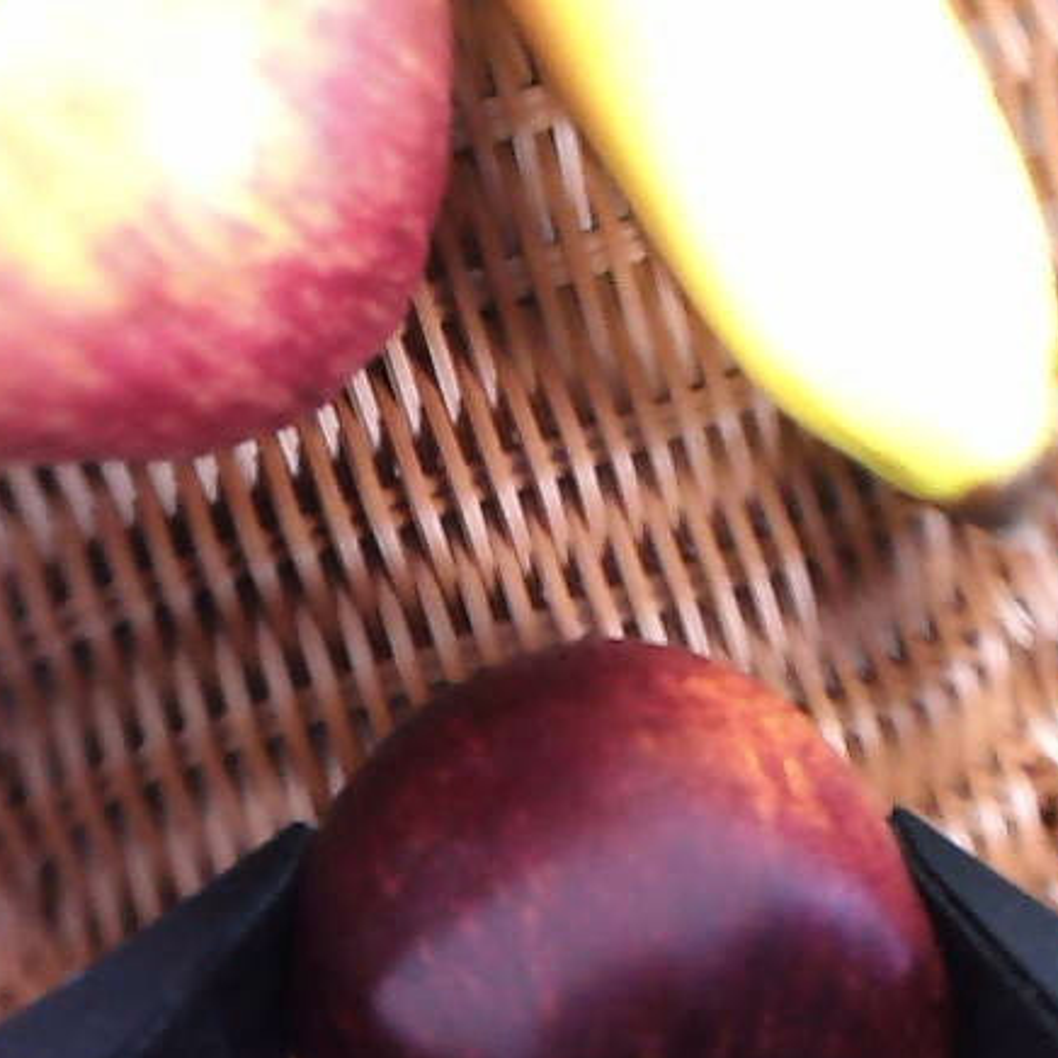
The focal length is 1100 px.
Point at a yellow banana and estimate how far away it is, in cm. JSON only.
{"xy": [809, 219], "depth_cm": 10.7}
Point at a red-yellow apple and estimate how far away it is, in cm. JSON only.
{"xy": [107, 219], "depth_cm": 7.7}
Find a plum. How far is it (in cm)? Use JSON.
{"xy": [615, 911], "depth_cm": 8.5}
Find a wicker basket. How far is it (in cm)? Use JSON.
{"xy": [544, 486], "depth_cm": 14.5}
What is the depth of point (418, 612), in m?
0.144
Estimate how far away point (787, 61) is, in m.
0.104
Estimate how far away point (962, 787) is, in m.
0.156
